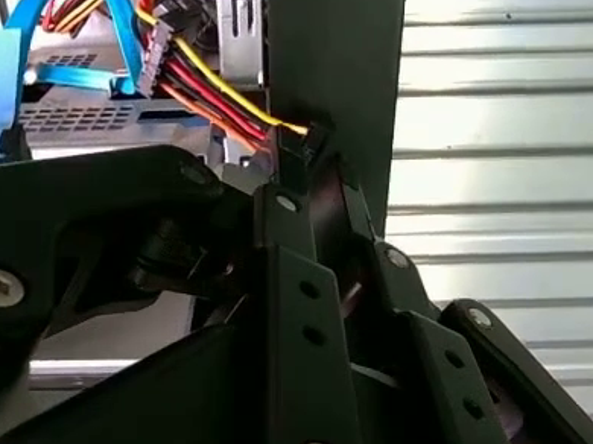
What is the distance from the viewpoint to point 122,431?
0.066 metres

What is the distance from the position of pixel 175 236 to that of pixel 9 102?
55mm

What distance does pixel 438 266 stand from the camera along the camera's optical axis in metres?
0.416

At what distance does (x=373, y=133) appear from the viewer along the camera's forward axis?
6.74 inches

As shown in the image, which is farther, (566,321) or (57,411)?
(566,321)

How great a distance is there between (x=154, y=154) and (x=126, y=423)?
0.193 ft

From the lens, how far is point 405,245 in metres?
0.406

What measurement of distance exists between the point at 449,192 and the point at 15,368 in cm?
34.3

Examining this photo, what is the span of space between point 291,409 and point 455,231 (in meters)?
0.349

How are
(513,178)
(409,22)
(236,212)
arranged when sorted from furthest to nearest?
1. (513,178)
2. (409,22)
3. (236,212)

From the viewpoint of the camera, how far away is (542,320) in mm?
445

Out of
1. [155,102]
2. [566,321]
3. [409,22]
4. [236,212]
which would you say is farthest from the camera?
[566,321]

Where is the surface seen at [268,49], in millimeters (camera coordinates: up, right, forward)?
(46, -8, 160)

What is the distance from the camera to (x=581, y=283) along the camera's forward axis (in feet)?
1.408

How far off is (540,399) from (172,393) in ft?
0.216

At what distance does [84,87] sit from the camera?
25.2 centimetres

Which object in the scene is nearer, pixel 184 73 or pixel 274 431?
pixel 274 431

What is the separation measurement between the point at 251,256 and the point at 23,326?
0.151 feet

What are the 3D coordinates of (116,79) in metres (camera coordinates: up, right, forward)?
(0.059, -0.075, 0.246)

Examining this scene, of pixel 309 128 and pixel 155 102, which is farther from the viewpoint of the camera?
pixel 155 102

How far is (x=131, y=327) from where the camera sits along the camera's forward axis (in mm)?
241

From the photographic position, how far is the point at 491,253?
1.354ft

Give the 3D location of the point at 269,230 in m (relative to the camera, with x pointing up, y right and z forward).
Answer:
(-0.001, -0.005, 0.110)
